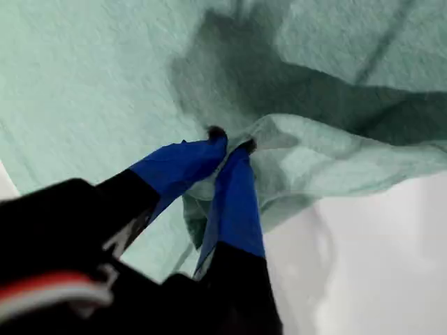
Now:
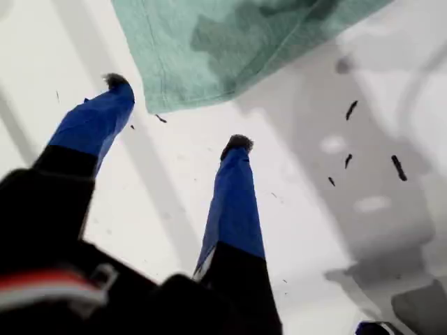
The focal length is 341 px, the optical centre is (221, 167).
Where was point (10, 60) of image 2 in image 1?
out of view
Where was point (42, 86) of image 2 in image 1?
out of view
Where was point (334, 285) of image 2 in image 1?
out of view
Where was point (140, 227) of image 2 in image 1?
out of view
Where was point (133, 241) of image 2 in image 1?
out of view
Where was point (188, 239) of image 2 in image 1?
out of view
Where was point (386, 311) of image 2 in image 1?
out of view
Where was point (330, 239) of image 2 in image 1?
out of view
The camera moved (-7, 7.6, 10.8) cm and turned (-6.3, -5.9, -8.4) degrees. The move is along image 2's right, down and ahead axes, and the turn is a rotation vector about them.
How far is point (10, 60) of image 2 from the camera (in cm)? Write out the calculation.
Same point in image 1: out of view, so can't triangulate
Depth by eye ≈ 27.0 cm
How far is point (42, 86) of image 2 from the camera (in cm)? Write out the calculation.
Same point in image 1: out of view, so can't triangulate
Depth by eye ≈ 26.9 cm
